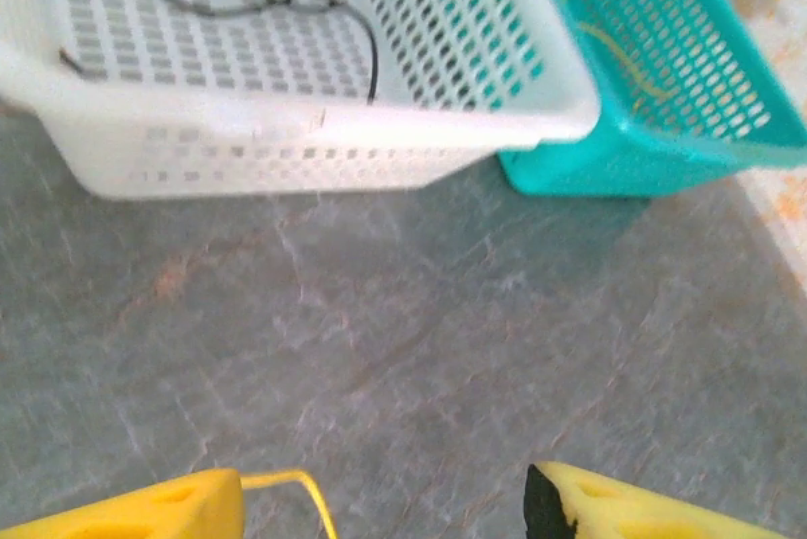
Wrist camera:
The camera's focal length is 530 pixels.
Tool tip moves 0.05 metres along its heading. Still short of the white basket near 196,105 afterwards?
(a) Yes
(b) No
a
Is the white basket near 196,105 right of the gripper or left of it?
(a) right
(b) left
b
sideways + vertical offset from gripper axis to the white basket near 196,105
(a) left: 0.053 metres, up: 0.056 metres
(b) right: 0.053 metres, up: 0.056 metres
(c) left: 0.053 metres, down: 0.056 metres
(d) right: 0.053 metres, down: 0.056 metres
a
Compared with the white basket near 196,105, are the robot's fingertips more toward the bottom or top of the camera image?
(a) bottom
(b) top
a
